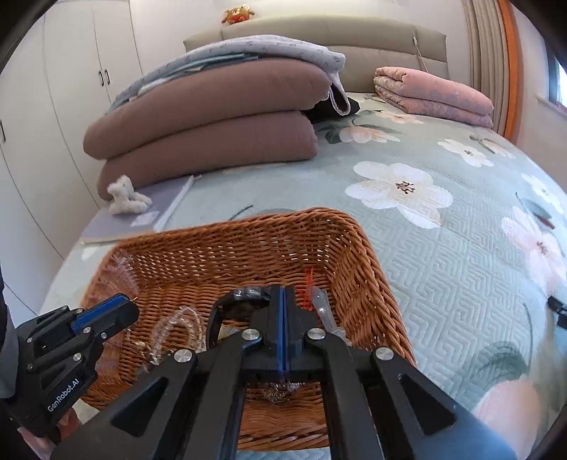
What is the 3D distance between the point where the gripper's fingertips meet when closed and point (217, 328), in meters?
0.059

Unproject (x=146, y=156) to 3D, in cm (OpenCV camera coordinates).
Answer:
(-31.3, -18.1, 40.5)

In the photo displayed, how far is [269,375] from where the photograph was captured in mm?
64

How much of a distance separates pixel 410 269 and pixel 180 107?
1.588 ft

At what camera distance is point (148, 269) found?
8.80 inches

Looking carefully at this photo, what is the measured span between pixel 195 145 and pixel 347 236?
14.76 inches

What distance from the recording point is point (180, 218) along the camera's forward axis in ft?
1.136

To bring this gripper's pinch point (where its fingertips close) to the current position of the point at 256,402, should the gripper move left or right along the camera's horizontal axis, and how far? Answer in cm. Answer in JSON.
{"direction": "left", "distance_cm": 2.1}

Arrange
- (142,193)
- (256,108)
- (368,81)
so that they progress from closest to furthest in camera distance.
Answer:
(256,108) < (142,193) < (368,81)

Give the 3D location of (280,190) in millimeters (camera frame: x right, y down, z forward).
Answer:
(-4, -76, 363)

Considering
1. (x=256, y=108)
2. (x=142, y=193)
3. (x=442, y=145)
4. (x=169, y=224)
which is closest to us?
(x=169, y=224)

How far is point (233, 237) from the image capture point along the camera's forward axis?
0.208m

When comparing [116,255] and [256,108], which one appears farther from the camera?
[256,108]

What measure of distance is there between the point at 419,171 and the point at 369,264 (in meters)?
0.335

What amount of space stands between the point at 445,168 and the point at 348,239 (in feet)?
1.266

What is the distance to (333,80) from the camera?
441 millimetres

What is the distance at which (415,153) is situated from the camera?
42.9 cm

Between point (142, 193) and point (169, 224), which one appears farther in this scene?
point (142, 193)

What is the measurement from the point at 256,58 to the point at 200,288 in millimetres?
471

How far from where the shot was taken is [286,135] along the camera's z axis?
0.402m

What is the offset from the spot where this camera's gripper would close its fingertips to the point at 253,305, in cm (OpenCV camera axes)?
(-2.1, 1.3, 1.7)

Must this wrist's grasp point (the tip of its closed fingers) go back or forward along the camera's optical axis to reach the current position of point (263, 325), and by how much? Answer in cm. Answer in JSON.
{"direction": "back", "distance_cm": 4.0}

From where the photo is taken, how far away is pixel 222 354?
0.066 metres

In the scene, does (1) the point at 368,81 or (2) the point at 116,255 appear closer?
(2) the point at 116,255

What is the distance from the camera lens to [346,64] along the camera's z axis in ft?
3.335

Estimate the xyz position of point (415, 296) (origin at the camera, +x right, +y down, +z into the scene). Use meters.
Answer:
(0.135, 0.062, 0.186)

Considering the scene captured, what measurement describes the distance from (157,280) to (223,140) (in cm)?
30.3
